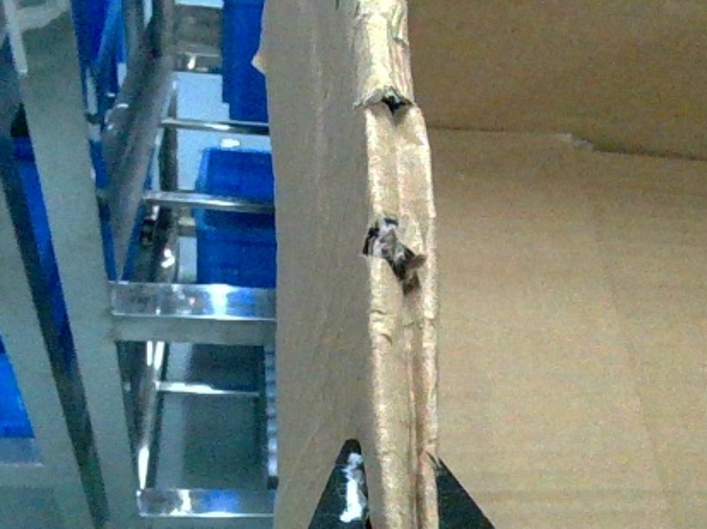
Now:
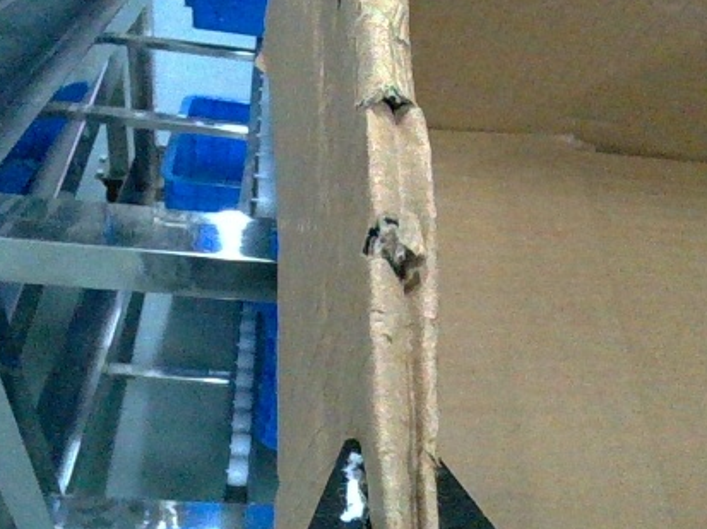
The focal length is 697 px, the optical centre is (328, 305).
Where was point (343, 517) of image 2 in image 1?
on the gripper
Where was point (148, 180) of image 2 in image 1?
[175, 220]
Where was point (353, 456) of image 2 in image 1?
on the gripper
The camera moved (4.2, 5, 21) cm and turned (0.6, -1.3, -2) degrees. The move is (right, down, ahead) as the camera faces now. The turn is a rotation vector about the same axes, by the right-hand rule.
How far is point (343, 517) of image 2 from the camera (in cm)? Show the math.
Match in image 1: it moves with the camera, so can't triangulate
Estimated depth: about 7.5 cm
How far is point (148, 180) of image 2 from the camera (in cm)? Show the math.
Match in image 1: (175, 220)
Lens distortion: small
Without the rotation = (175, 220) rotated by (-0.6, 1.3, 2) degrees = (195, 223)
Parallax in x = 195 - 148 = 47 px
Pixels from centre = 195 - 328 = -133 px
Depth = (focal length * move right - pixels from centre * move ahead) / parallax = (697 * 4.2 - (-133) * 21) / 47 = (2927.4 - (-2793)) / 47 = 5720.4 / 47 = 121.7 cm
